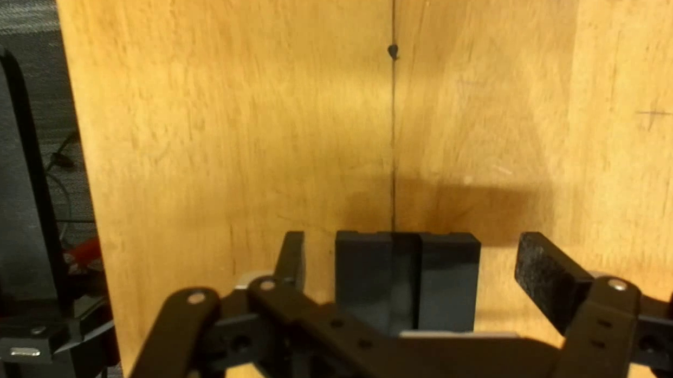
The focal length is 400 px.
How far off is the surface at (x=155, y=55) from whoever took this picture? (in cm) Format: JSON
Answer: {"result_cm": 17.5}
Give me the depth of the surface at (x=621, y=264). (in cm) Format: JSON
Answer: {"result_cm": 18.8}
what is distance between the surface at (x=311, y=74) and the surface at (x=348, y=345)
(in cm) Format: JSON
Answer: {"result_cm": 12.5}
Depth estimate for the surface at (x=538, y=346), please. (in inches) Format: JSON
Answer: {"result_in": 3.6}
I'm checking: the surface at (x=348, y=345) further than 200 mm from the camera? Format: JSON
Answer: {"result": false}
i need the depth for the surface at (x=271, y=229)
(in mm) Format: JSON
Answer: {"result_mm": 191}
